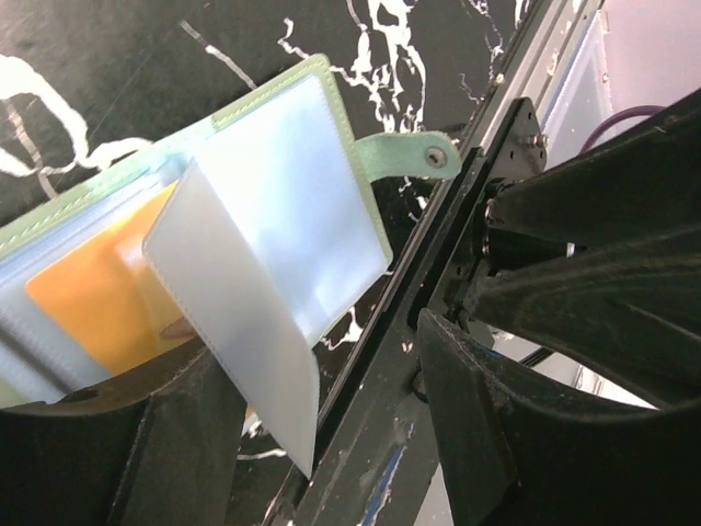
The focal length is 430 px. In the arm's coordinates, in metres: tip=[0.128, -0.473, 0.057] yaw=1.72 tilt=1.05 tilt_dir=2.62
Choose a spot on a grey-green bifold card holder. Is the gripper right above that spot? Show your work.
Grey-green bifold card holder: pixel (266, 243)
Going straight down, the gripper lands at: (288, 307)
Error right in the picture ≈ -0.010 m
Error up in the picture ≈ 0.025 m
Picture right, in the arm's axes = (cos(yaw), sin(yaw)) = (cos(1.72), sin(1.72)) = (-0.149, 0.989)
Picture up, in the arm's axes = (-sin(yaw), cos(yaw)) = (-0.989, -0.149)
Move = error right × picture right + error up × picture up = -0.010 × (-0.149, 0.989) + 0.025 × (-0.989, -0.149) = (-0.023, -0.014) m
New position = tip + move = (0.128, -0.473) + (-0.023, -0.014) = (0.105, -0.487) m
Length of the move = √((-0.023)² + (-0.014)²) = 0.027 m
Lined up (within 0.02 m)? 0.027 ≥ 0.02, so no
